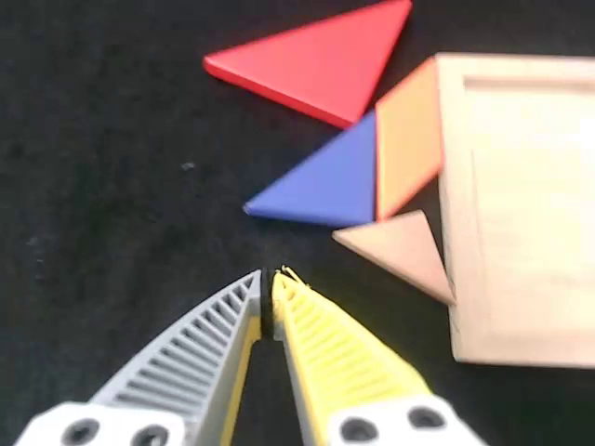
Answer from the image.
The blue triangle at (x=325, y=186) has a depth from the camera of 6.3 inches.
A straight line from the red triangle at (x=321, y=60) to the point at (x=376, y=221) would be 2.8 inches long.
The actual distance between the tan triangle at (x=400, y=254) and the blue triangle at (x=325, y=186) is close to 1.4 inches.
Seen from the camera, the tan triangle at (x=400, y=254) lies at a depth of 6.0 inches.
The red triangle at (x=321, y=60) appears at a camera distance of 6.9 inches.
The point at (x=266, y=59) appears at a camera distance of 6.9 inches.
